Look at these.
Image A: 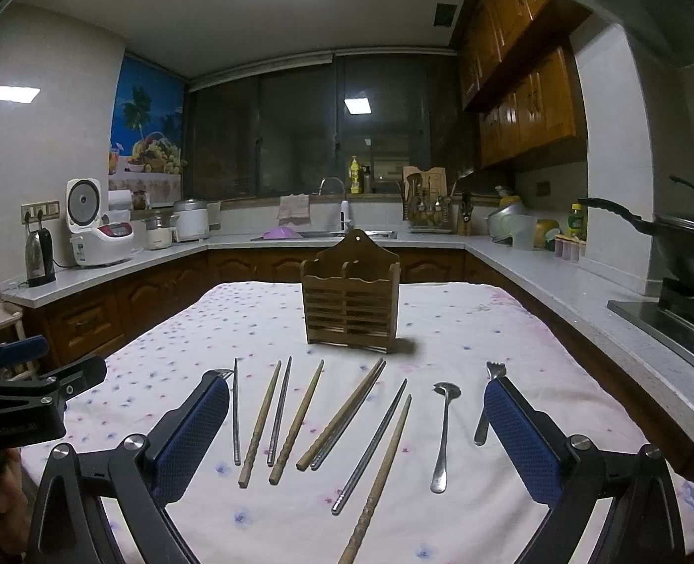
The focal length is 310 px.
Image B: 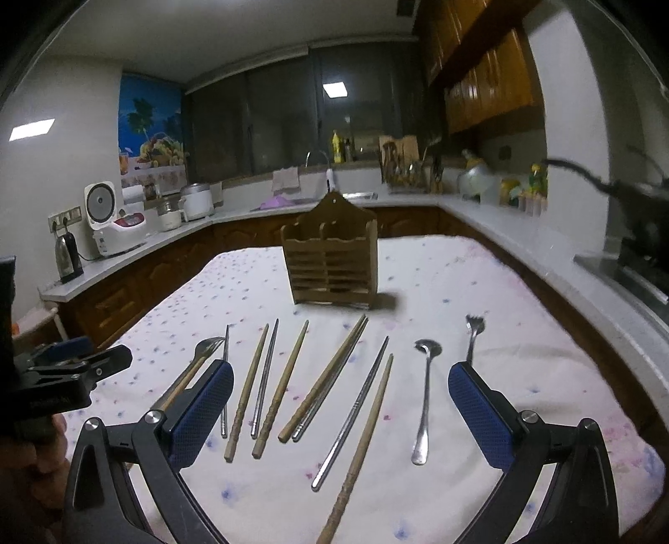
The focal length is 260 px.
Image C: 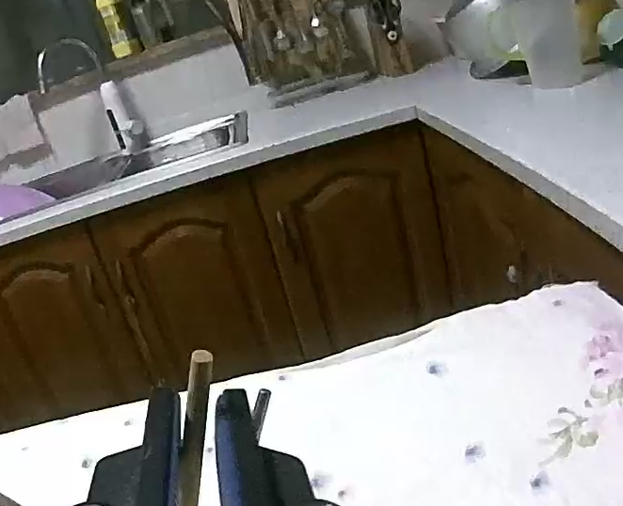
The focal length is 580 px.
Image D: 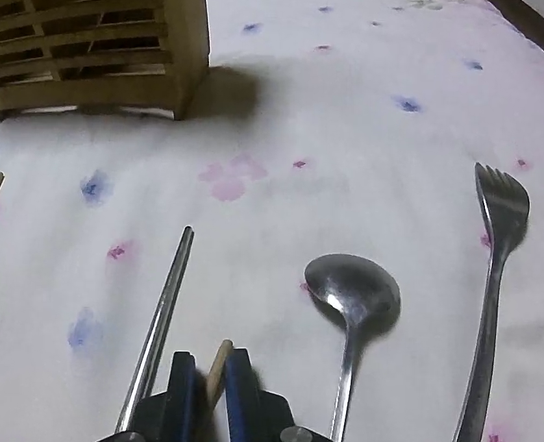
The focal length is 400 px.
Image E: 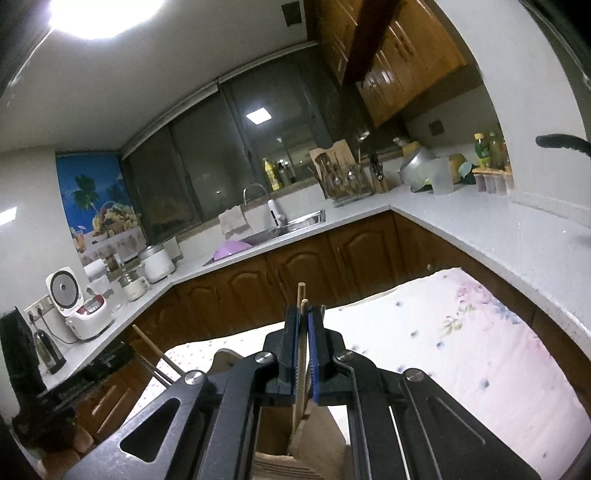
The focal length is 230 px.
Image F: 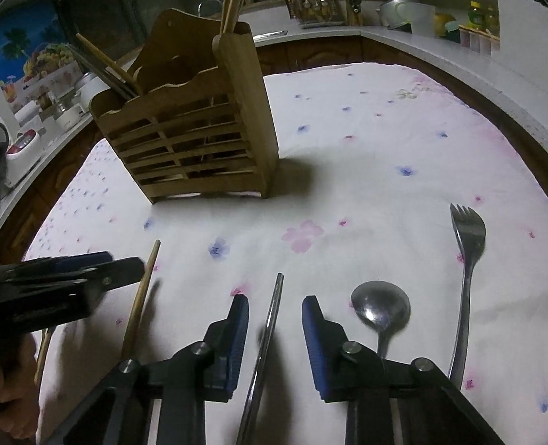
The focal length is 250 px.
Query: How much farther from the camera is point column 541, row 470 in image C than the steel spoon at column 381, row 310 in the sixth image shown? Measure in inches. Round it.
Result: 8
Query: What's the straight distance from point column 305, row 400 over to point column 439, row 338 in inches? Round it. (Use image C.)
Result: 5
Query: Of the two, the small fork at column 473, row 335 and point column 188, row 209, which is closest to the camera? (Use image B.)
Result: small fork at column 473, row 335
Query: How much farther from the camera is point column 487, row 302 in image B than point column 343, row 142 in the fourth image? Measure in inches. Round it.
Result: 8
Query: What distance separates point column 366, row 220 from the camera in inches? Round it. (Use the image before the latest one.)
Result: 44
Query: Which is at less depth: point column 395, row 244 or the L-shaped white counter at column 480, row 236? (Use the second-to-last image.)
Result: L-shaped white counter at column 480, row 236
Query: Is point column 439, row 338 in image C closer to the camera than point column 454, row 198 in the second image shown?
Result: yes
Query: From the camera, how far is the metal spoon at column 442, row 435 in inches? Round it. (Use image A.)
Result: 11
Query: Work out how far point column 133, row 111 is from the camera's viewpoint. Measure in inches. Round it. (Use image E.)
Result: 50
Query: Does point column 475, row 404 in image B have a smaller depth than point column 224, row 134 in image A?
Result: yes
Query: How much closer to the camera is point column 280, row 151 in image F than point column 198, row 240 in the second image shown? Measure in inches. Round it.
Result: 46
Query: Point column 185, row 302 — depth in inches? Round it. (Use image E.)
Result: 54
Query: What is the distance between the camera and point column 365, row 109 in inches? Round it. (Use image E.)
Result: 60
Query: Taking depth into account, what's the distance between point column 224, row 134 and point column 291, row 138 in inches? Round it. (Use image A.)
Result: 24
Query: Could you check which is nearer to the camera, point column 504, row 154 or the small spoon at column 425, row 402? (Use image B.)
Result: small spoon at column 425, row 402
